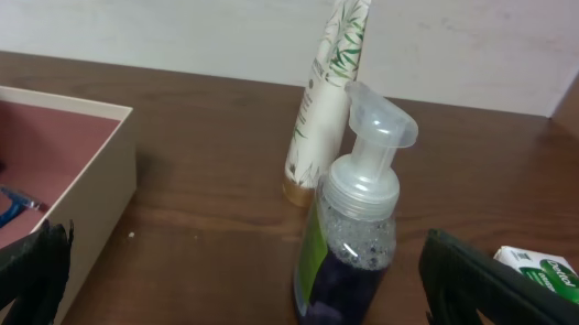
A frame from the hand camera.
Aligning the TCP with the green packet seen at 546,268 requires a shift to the right.
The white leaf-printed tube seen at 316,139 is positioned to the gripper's right.
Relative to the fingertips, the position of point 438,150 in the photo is higher.
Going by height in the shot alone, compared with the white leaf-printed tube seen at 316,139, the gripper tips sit lower.
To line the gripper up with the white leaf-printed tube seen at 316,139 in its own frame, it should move 2.5 inches right and 2.9 inches down.
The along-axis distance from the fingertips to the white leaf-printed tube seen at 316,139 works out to 8.4 inches.
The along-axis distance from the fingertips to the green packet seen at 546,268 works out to 5.5 inches.
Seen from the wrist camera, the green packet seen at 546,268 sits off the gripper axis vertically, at 5.9 inches down.
